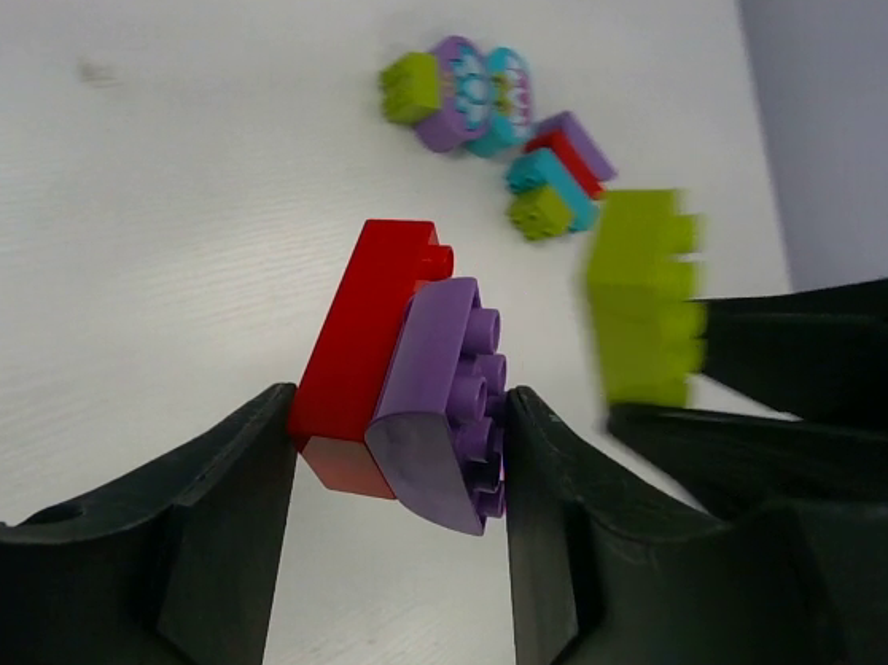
depth of the purple brick at pixel (433, 435) = 5in.
object length the purple brick at pixel (433, 435) = 2in.
direct distance the lime green brick at pixel (409, 85)–the red lego at pixel (398, 256) = 9in.
farther item, the red lego at pixel (398, 256) vs the lime green brick at pixel (409, 85) = The lime green brick.
